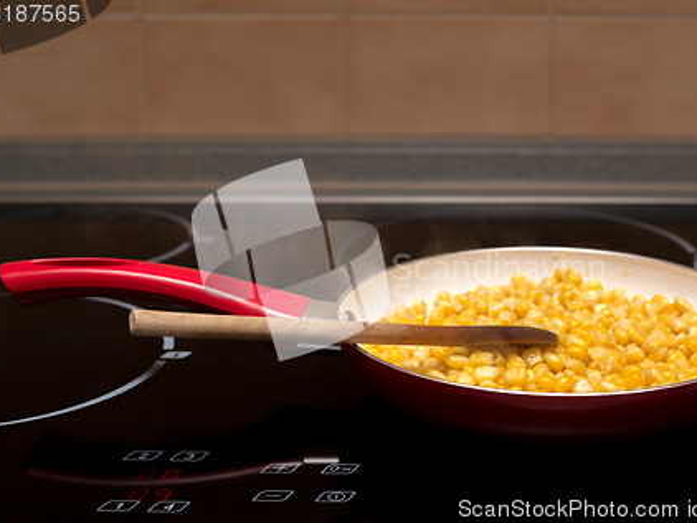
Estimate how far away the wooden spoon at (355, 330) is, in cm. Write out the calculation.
Opposite edges: (128, 322), (557, 338)
True size across the line of sight ≈ 32.6 cm
Size in pixels = √((557 - 128)² + (338 - 322)²) = 429 px
Focal length ≈ 900 px
Depth = focal length × true size / size in pixels = 900 × 32.6 / 429 = 68.4 cm
